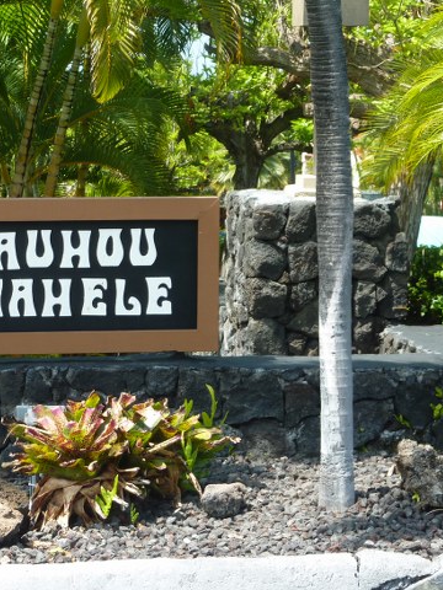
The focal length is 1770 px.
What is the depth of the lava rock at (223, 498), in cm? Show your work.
Endpoints: (200, 500), (246, 500)
True span ≈ 25.4 cm
Span in the image = 246 - 200 = 46 px
Depth = focal length · true span / span in the image = 1770 · 25.4 / 46 = 977.3 cm
